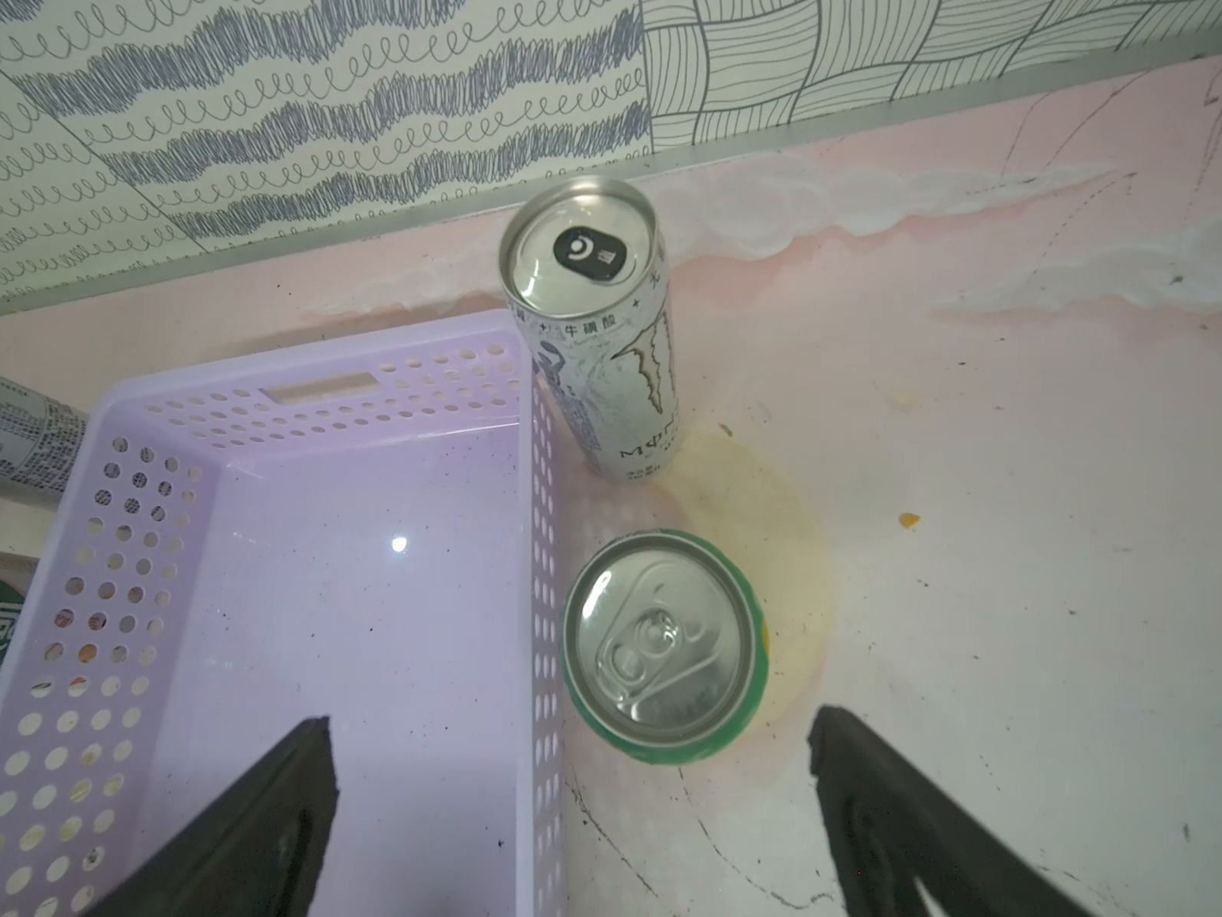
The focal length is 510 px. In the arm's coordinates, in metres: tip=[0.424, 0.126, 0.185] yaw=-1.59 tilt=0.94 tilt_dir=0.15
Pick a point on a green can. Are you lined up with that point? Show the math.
Green can: at (663, 643)
Going straight down, the gripper lands at: (612, 736)
Gap right in the picture ~ 0.015 m
Gap up in the picture ~ 0.022 m
Picture right, in the arm's axes = (cos(yaw), sin(yaw)) = (cos(-1.59), sin(-1.59)) = (-0.019, -1.000)
Picture up, in the arm's axes = (-sin(yaw), cos(yaw)) = (1.000, -0.019)
Move = gap right * picture right + gap up * picture up = 0.015 * (-0.019, -1.000) + 0.022 * (1.000, -0.019) = (0.022, -0.015) m
Goal = tip + move = (0.424, 0.126) + (0.022, -0.015) = (0.446, 0.111) m
Distance to move = sqrt(0.022**2 + (-0.015)**2) = 0.027 m
Lined up (within 0.02 m)? 0.027 >= 0.02, so no
